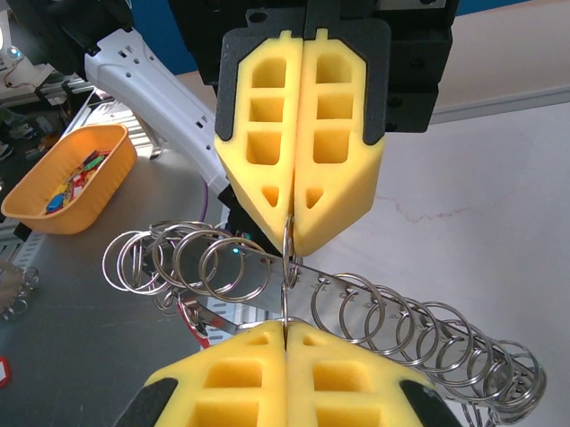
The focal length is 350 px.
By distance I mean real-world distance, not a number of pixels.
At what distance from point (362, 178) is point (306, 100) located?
0.03 metres

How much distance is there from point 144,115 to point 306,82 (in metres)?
0.33

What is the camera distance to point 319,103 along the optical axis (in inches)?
4.18

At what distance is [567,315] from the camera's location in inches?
14.53

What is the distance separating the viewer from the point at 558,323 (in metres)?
0.37

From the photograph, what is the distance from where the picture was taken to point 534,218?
0.45 metres

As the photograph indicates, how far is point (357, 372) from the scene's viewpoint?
0.07 metres

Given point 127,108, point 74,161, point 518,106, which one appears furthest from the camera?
point 127,108

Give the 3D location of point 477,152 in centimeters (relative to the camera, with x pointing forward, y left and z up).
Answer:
(54.3, -29.8, 9.4)

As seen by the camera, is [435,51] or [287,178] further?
[435,51]

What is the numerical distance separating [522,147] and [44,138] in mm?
2955

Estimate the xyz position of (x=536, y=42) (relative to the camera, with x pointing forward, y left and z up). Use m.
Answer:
(0.605, -0.433, 0.295)

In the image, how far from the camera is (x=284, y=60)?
0.11 metres

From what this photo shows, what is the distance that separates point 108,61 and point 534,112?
62.9 cm

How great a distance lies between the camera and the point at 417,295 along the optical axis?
41.7cm

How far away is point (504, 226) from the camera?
451 mm

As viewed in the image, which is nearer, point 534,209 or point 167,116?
point 167,116

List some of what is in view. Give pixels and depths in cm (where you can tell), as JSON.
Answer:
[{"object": "keyring", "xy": [286, 267]}, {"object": "flat metal strip", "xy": [304, 289]}, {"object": "orange basket", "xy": [74, 178], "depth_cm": 70.6}]
